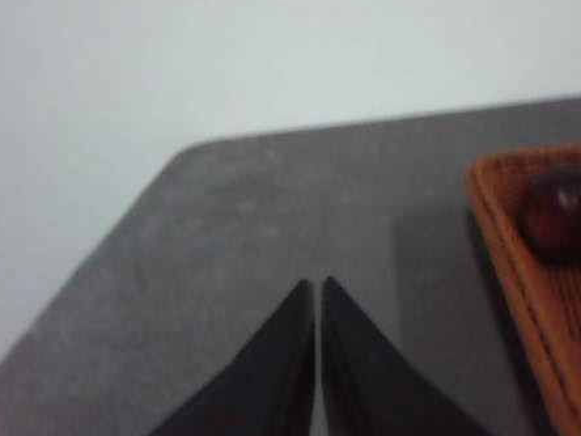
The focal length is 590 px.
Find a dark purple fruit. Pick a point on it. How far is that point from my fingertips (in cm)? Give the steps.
Where the fingertips would meet: at (323, 296), depth ≈ 12.3 cm
Dark purple fruit: at (568, 212), depth ≈ 37.1 cm
Forward = object depth − fingertip depth = 37.1 − 12.3 = 24.8 cm
Right of the fingertips ≈ 15.4 cm
Down from the fingertips ≈ 0.7 cm
Straight-line distance = √(forward² + right² + down²) = √(24.8² + 15.4² + 0.7²) = 29.2 cm
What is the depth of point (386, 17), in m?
0.716
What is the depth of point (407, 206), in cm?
53.7
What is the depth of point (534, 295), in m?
0.297
